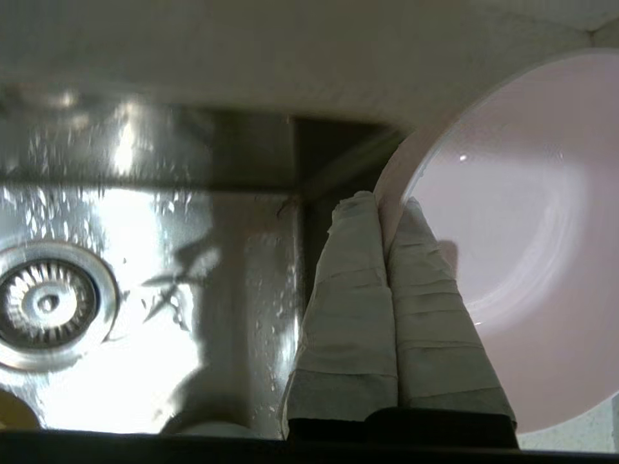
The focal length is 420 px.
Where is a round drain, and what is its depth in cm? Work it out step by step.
Pixel: (40, 294)
Edges: (38, 241), (38, 368)
Apparent span = 368 - 241 = 127 px
Real span ≈ 11.3 cm
Depth = focal length * real span / apparent span = 420 * 11.3 / 127 = 37.4 cm
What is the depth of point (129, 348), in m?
0.39
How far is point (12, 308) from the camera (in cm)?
36.2
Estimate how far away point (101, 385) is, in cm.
38.3
